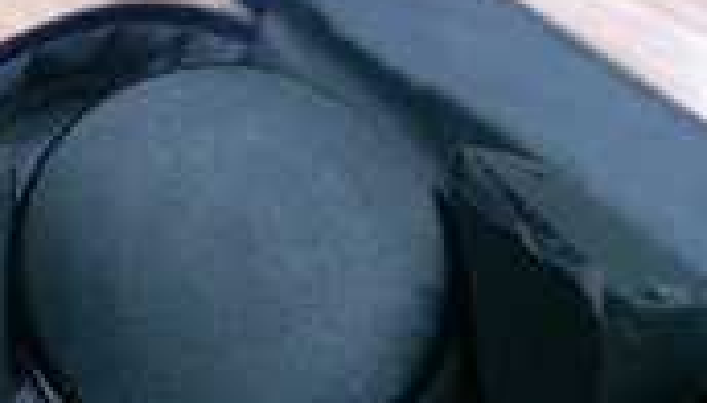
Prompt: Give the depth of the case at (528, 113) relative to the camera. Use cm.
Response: 23.9 cm, roughly.

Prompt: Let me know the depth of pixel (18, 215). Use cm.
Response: It's about 8.9 cm away.

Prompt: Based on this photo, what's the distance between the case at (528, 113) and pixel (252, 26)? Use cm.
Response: Around 7.8 cm, point to point.

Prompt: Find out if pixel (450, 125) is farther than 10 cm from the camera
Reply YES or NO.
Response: YES

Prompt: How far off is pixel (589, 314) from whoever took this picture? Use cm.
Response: It's roughly 7.4 cm from the lens.

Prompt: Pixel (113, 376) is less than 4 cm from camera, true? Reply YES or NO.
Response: NO

